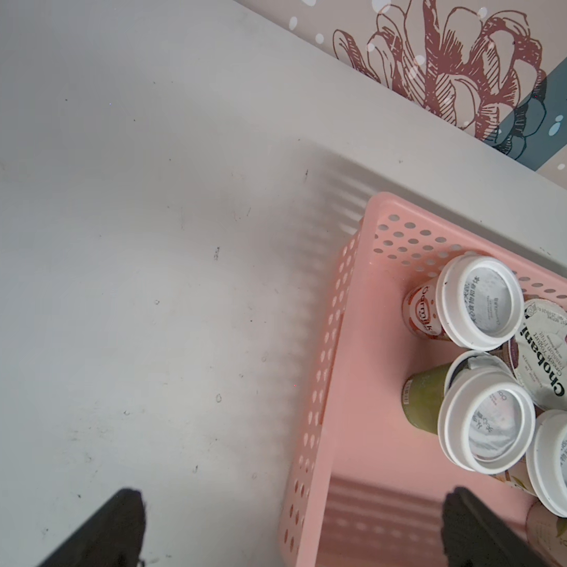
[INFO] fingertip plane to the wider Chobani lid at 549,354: 193 mm
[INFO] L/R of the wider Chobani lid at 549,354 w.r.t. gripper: right
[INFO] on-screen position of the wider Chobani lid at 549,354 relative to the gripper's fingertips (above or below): above
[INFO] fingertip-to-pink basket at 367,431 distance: 217 mm
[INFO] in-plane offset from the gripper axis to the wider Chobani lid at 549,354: right: 225 mm, then down: 89 mm
